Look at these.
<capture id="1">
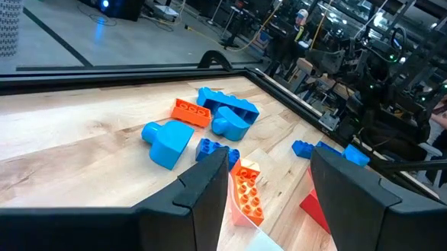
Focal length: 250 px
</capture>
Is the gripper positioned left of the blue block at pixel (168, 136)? No.
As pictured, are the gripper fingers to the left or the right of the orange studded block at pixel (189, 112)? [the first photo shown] Right.
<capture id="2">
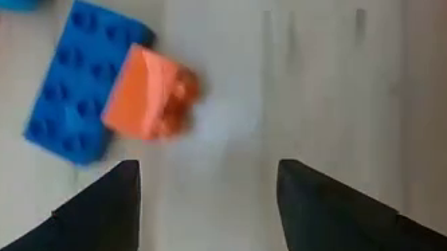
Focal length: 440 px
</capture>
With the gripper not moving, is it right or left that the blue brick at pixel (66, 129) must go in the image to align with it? Right.
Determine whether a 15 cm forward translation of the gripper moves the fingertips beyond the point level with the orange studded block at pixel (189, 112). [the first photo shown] No.
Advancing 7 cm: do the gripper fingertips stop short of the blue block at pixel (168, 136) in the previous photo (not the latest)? Yes.
